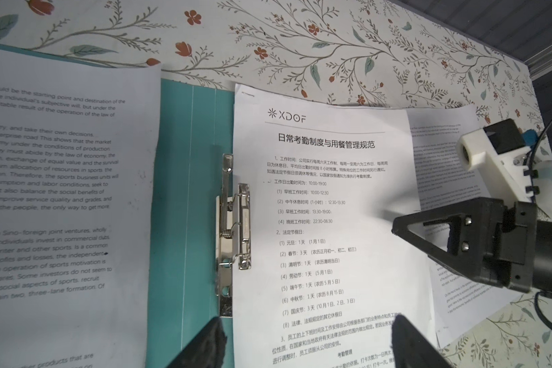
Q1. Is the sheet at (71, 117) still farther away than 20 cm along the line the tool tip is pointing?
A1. No.

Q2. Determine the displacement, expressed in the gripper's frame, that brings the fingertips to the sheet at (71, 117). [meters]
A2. Move the gripper 0.186 m left, 0.060 m up and 0.130 m forward.

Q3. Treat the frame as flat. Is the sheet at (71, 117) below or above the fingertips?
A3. The sheet at (71, 117) appears above the fingertips in the frame.

